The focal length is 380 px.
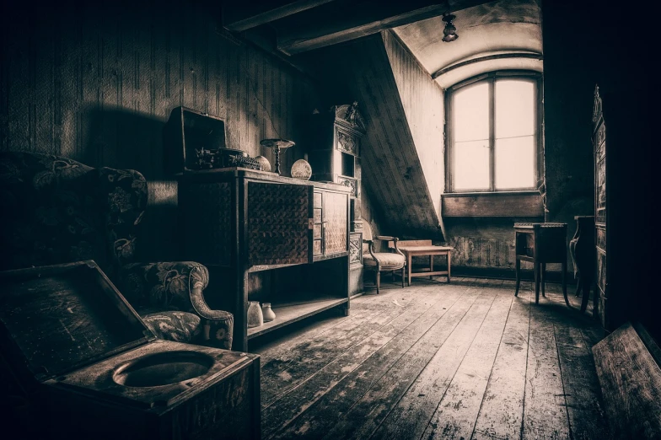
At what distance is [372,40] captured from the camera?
13.1 feet

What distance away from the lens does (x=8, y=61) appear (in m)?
1.86

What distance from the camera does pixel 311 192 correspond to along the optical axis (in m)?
2.77

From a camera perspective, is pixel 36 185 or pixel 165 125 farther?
pixel 165 125

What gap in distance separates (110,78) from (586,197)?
5161 mm

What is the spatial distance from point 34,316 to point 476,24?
4.82 m

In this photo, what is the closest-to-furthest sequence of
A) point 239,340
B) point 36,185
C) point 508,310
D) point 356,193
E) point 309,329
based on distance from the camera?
point 36,185 < point 239,340 < point 309,329 < point 508,310 < point 356,193

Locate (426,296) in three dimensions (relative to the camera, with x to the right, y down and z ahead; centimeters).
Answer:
(113, 90, 446)

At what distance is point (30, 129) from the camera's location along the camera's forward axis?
1.96 m

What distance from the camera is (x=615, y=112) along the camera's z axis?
8.02ft

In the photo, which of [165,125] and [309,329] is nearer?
[165,125]

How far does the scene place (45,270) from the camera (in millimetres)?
1428

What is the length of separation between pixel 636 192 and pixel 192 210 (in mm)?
2868

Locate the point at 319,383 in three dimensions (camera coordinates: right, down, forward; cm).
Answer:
(-6, 89, 204)

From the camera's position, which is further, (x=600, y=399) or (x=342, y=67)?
(x=342, y=67)

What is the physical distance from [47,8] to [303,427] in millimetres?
2485

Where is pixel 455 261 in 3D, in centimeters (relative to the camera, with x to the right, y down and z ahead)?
(206, 69, 618)

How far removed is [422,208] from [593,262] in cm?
267

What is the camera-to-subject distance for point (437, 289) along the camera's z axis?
490 centimetres

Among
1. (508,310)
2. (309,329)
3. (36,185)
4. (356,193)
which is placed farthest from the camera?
(356,193)

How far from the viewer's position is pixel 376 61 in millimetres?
4203

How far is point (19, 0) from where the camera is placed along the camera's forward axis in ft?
6.25

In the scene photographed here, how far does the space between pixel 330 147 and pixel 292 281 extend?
1503mm
